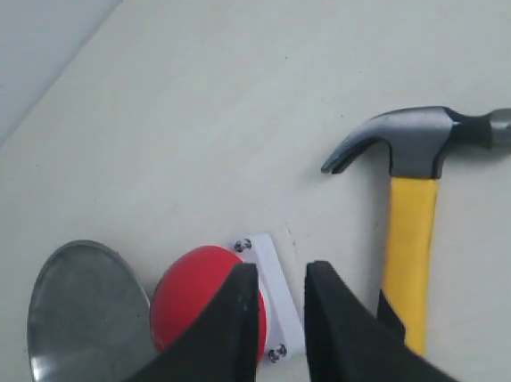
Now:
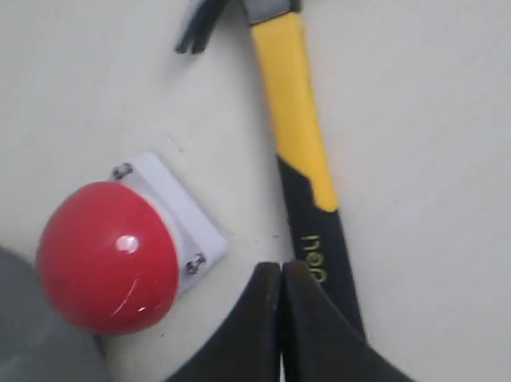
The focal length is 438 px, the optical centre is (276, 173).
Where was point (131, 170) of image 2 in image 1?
[250, 246]
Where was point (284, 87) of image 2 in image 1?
[404, 236]
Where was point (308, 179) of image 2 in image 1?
[403, 324]
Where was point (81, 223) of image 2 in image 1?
[199, 285]
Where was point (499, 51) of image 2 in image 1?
out of view
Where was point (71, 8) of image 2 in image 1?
[245, 100]
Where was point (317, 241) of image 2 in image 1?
out of view
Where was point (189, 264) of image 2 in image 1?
[271, 351]
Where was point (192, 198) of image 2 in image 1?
[289, 287]
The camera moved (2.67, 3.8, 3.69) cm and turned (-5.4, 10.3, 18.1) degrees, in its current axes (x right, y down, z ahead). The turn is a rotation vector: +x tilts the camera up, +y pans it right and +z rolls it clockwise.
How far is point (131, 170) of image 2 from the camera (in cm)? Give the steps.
Match in image 1: (250, 246)
Lens distortion: small
Without the rotation = (250, 246) rotated by (5.4, -10.3, -18.1) degrees = (189, 223)
Disparity in x = 189 − 131 = 58 px
Pixels from centre = 189 − 276 = -87 px
Depth = (focal length × move right − pixels from centre × move ahead) / disparity = (438 × 2.67 − (-87) × 3.69) / 58 = (1169.46 − (-321.03)) / 58 = 1490.49 / 58 = 25.7 cm
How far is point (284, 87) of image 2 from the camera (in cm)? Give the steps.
Match in image 1: (404, 236)
Lens distortion: small
Without the rotation = (404, 236) rotated by (5.4, -10.3, -18.1) degrees = (329, 164)
Disparity in y = 164 − 87 = 77 px
Pixels from centre = 164 − 173 = -9 px
Depth = (focal length × move down − pixels from centre × move ahead) / disparity = (438 × 3.8 − (-9) × 3.69) / 77 = (1664.4 − (-33.21)) / 77 = 1697.61 / 77 = 22.0 cm
